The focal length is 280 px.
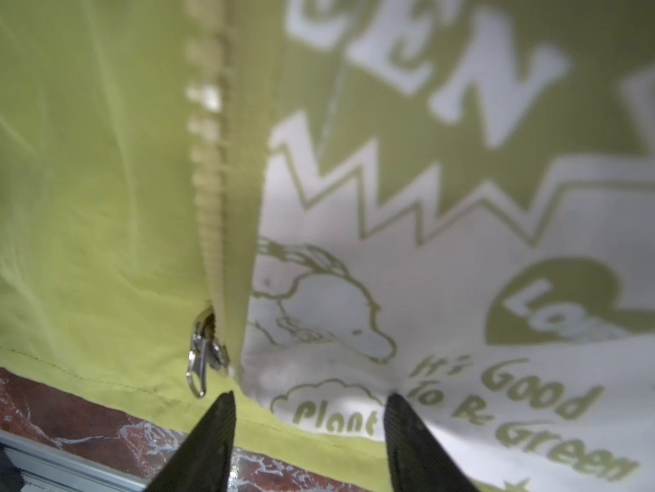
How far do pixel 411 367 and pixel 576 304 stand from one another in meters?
0.040

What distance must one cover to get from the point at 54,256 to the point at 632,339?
16.8 cm

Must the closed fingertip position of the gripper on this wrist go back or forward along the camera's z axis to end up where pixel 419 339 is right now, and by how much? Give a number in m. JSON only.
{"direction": "back", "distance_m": 0.018}

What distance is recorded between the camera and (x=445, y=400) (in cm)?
8.6

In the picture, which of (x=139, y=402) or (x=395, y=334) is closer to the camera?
(x=395, y=334)

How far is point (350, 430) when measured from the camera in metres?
0.098

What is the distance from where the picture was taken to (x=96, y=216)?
0.266 feet

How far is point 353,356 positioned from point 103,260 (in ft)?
0.286

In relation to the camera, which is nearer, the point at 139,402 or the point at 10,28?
the point at 10,28

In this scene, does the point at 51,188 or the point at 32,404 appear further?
the point at 32,404

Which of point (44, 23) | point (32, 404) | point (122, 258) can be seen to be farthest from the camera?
point (32, 404)

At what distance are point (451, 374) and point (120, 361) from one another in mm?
128

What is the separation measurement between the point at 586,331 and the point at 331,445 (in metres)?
0.093

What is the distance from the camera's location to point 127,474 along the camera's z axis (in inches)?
6.36

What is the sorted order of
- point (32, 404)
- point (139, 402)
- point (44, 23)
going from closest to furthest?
point (44, 23) → point (139, 402) → point (32, 404)

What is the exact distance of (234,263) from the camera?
0.244 ft

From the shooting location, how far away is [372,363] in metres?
0.082

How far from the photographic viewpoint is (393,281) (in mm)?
69

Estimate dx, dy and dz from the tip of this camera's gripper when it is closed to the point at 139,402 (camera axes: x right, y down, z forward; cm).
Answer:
(-8.0, 1.7, 2.9)

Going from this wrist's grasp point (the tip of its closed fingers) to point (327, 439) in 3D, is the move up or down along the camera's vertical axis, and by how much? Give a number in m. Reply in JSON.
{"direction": "down", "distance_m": 0.021}

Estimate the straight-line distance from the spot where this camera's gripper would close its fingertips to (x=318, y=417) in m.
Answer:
0.006

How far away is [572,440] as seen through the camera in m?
0.086

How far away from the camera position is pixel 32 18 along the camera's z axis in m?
0.060

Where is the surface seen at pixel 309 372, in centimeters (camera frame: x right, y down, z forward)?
(-0.6, 3.7, 8.7)

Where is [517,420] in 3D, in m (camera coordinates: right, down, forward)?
(0.056, 0.048, 0.086)

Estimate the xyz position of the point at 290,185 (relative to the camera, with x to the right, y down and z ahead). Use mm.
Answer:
(-9, -13, 62)

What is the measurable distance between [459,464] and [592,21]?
116 mm
